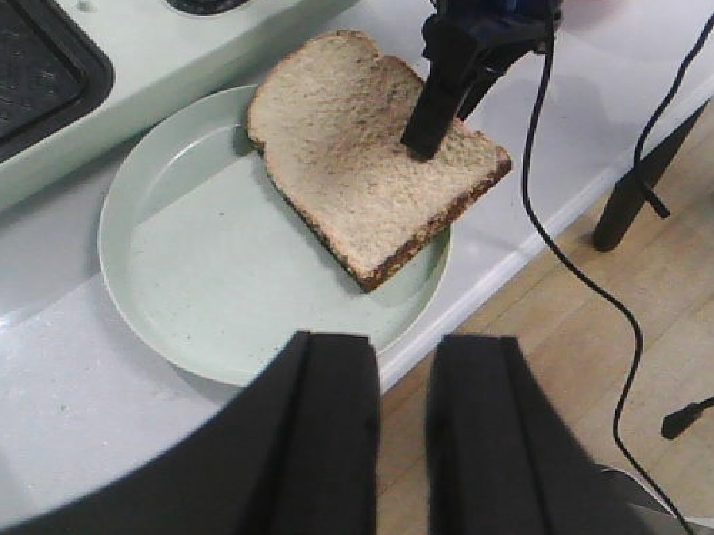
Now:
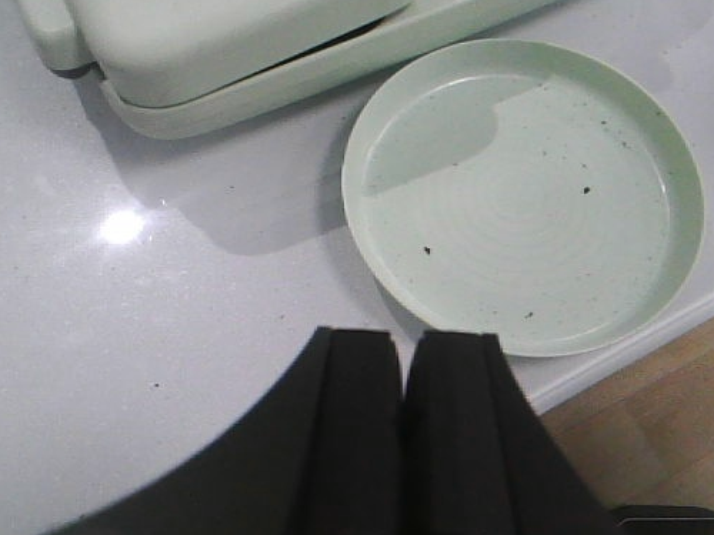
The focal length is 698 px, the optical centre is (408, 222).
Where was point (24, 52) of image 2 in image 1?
out of view
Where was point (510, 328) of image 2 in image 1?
hidden
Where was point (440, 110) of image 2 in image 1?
[199, 165]
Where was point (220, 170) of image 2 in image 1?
out of view
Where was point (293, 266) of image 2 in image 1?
[68, 350]
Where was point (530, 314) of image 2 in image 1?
hidden
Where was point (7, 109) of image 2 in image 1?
out of view
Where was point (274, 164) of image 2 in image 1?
[35, 252]
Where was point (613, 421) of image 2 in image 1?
hidden
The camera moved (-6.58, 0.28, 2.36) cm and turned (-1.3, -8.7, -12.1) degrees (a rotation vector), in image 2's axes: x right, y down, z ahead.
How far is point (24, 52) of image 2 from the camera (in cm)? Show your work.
Match in image 1: out of view, so can't triangulate
Depth ≈ 40.3 cm
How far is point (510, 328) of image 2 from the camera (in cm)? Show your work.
Match in image 1: hidden, so can't triangulate
Depth ≈ 33.8 cm
